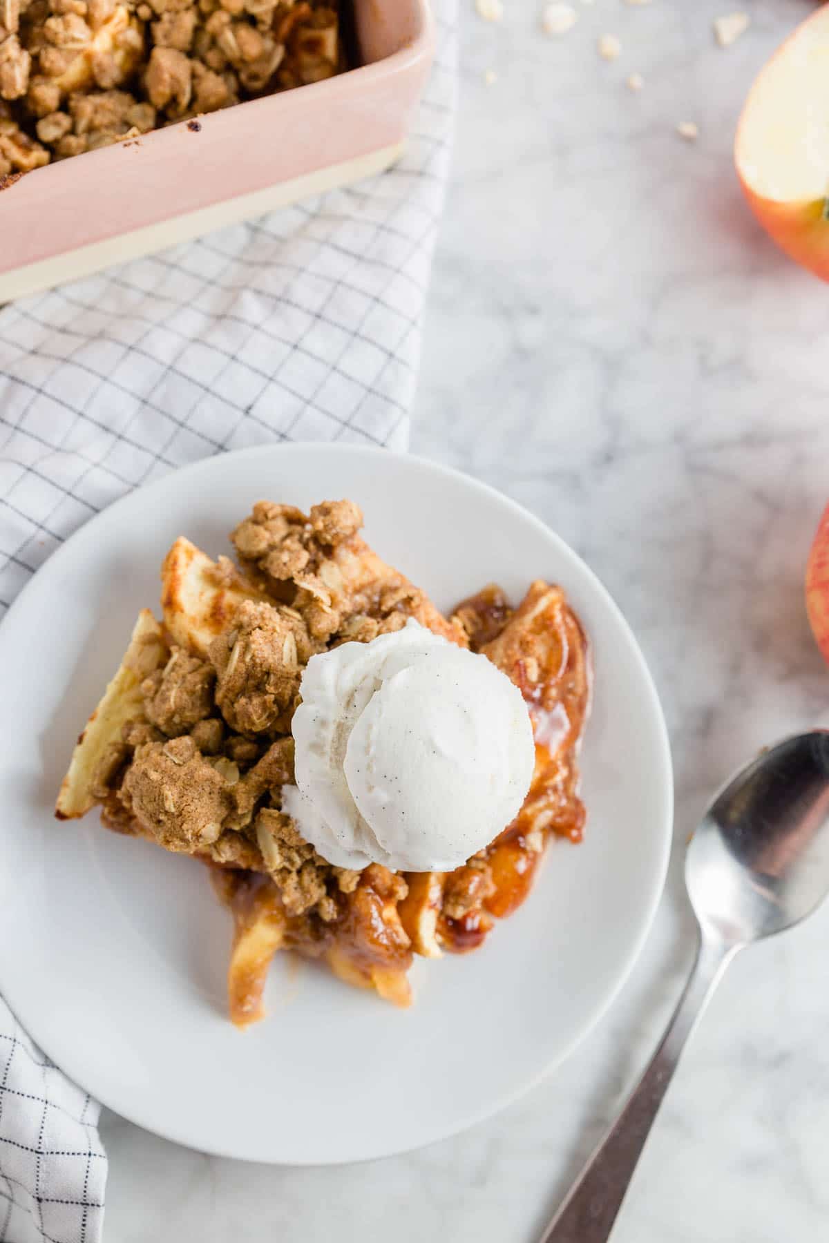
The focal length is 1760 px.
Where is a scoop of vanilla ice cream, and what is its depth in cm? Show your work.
Pixel: (407, 752)
Endpoints: (290, 814), (519, 692)
Span in the image = sqrt((519 - 290)**2 + (814 - 692)**2) = 259 px
Real span ~ 6.5 cm
Depth = focal length * real span / span in the image = 1760 * 6.5 / 259 = 44.2 cm
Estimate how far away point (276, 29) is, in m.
0.51
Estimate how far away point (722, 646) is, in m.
0.56
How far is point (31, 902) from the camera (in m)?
0.49
